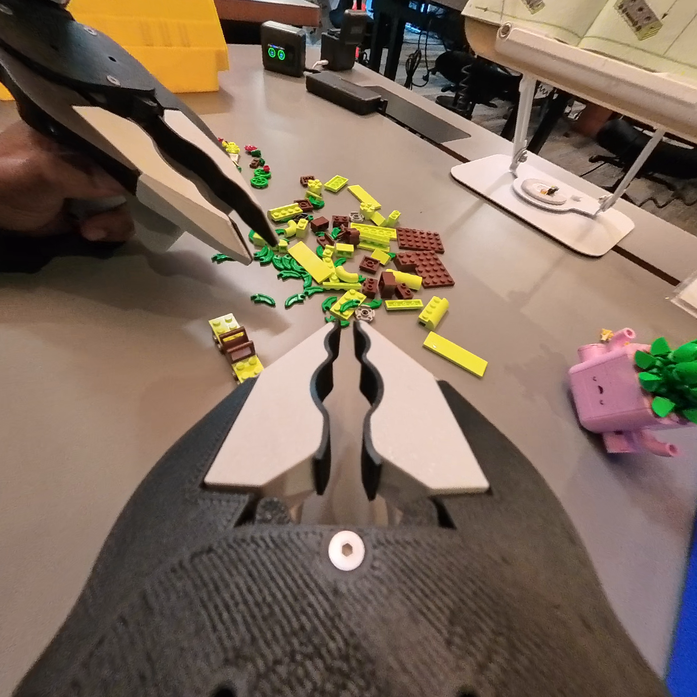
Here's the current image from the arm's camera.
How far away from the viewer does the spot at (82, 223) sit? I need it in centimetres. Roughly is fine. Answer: about 19 centimetres
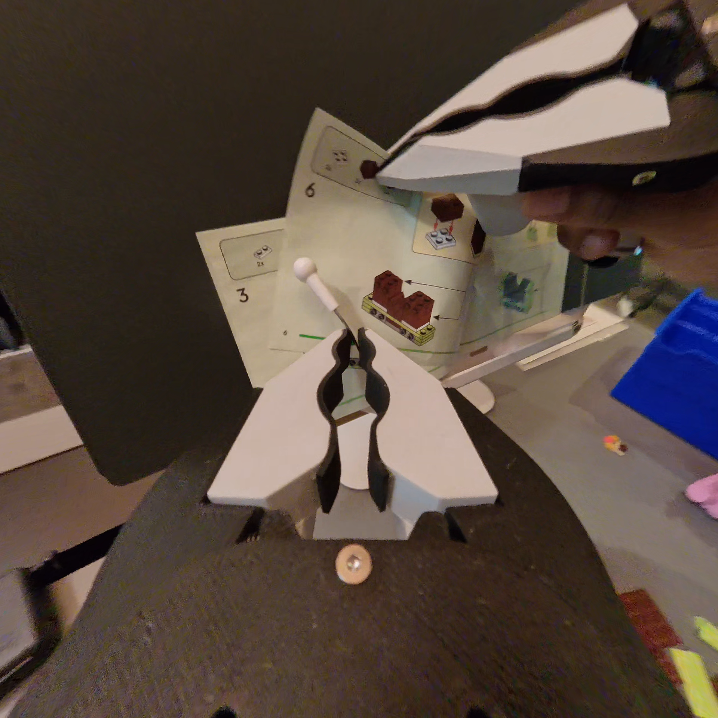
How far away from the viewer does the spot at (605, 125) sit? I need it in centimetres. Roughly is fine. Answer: about 10 centimetres
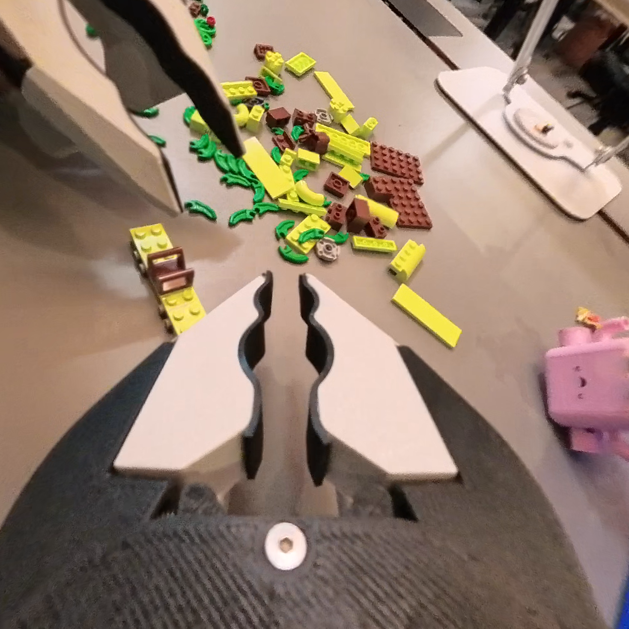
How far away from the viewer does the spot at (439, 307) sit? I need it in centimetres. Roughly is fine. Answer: about 24 centimetres
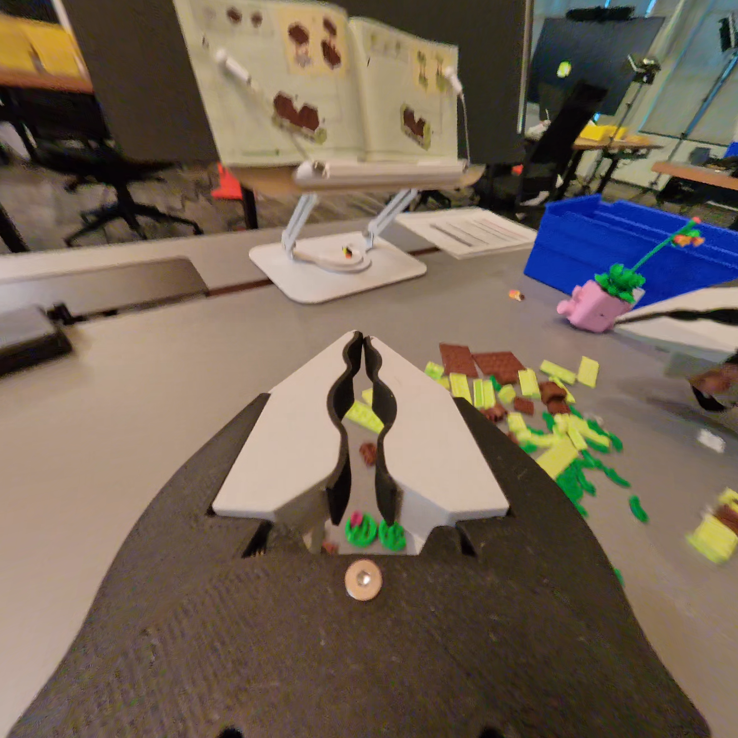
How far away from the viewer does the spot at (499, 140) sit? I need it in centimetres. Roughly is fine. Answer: about 40 centimetres
